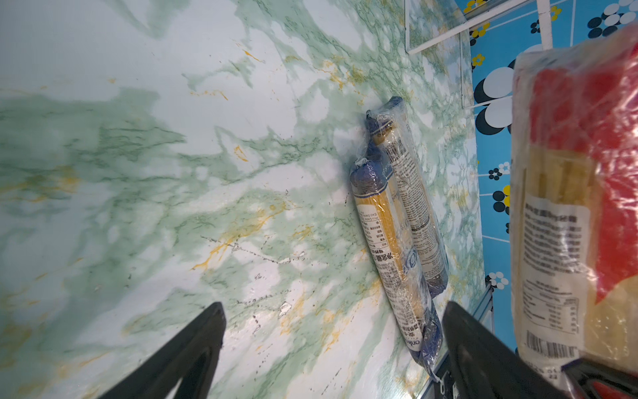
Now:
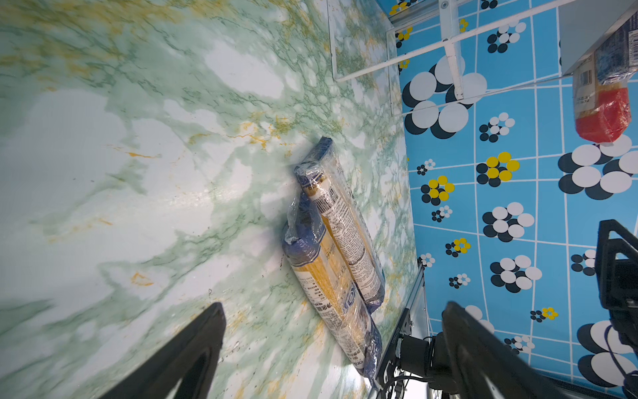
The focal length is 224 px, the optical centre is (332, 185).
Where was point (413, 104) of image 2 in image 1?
[487, 101]
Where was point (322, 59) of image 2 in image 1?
[397, 30]
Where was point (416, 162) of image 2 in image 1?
[487, 165]
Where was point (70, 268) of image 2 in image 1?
[199, 120]
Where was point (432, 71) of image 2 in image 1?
[511, 65]
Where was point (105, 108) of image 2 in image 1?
[234, 13]
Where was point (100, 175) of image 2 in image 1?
[225, 60]
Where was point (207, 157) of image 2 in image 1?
[296, 77]
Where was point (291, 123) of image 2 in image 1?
[365, 77]
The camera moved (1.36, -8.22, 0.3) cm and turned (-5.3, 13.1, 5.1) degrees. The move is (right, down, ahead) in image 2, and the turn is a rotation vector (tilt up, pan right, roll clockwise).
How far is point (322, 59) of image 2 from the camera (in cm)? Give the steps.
Match in image 1: (397, 30)
Lens distortion: small, but non-square pixels can throw off triangulation
Depth by eye ≈ 32.1 cm
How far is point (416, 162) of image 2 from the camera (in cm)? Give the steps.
Match in image 1: (487, 165)
Lens distortion: small
Without the rotation = (487, 165) rotated by (5.3, -13.1, -5.1) degrees = (419, 137)
Parallax in y = 137 - 162 = -25 px
Pixels from centre = 137 - 185 = -48 px
Depth = (focal length × move down - pixels from centre × move ahead) / parallax = (224 × (-8.22) - (-48) × 0.3) / (-25) = (-1841.28 - (-14.4)) / (-25) = -1826.88 / (-25) = 73.1 cm
